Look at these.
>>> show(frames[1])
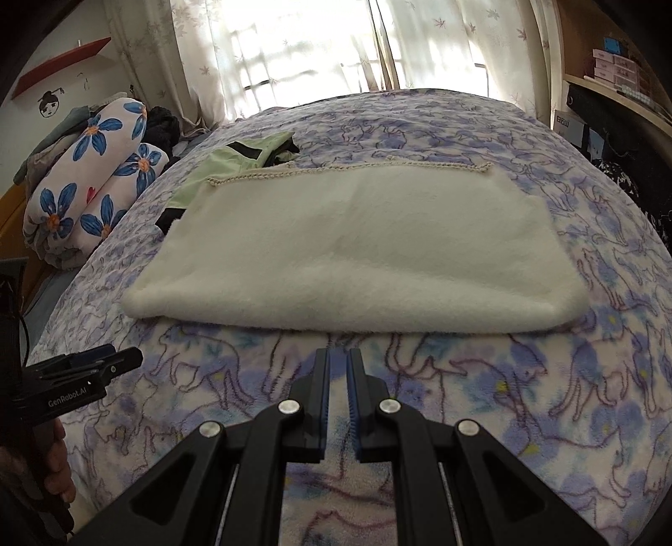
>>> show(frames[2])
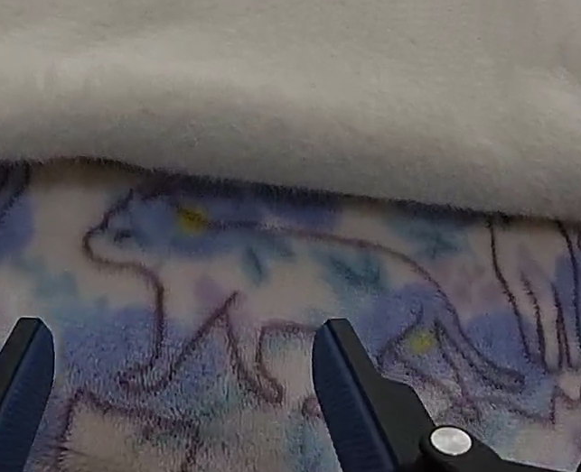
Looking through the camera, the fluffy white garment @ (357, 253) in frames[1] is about 248 millimeters away.
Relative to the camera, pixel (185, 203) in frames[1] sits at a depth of 460 millimeters.
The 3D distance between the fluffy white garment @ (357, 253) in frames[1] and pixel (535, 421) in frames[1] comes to 221 millimeters.
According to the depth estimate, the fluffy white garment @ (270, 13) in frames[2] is 225 millimeters from the camera.
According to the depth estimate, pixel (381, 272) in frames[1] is 233 millimeters from the camera.
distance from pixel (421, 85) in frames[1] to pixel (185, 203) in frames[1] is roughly 1196 millimeters
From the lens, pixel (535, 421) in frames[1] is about 133 millimeters away.
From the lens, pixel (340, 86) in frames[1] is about 1009 millimeters away.
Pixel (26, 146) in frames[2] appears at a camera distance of 168 millimeters.
